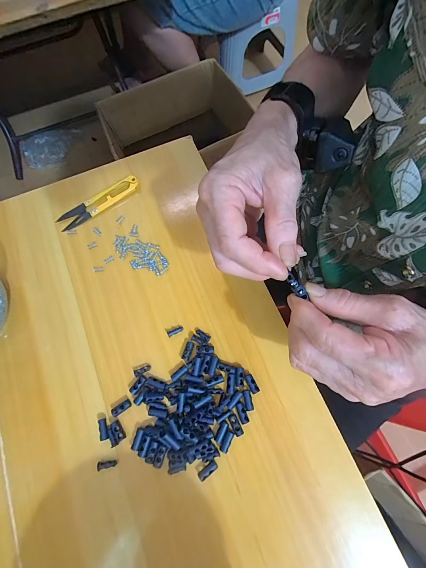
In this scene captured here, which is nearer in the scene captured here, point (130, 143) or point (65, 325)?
point (65, 325)

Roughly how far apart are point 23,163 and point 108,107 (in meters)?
0.487

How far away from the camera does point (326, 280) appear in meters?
0.326

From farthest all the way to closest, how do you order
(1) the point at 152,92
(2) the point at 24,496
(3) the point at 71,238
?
(1) the point at 152,92 → (3) the point at 71,238 → (2) the point at 24,496

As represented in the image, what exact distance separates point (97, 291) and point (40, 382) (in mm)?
107

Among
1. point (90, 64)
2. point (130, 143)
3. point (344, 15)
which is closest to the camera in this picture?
point (344, 15)

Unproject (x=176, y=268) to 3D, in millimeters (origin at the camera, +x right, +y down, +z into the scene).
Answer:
(-41, -17, 302)

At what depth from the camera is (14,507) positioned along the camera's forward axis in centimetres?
24.0

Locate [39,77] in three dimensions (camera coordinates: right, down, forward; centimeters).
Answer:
(-61.2, -73.1, 95.3)

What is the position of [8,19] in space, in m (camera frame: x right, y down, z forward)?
(-0.365, -0.474, 0.483)

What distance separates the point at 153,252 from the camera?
30.8 centimetres

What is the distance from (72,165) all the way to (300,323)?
3.818 ft

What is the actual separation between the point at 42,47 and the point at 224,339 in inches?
42.41

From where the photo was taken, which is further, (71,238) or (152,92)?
(152,92)

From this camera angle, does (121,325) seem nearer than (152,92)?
Yes

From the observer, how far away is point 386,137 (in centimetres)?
19.5

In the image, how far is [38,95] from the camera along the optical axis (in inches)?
41.58

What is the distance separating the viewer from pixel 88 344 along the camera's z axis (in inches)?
11.19

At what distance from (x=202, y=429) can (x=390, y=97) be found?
0.963ft

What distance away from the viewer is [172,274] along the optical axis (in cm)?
30.1

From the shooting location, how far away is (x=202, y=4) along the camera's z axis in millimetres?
674

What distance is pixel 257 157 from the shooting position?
182mm

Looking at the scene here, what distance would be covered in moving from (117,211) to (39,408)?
22.7 centimetres
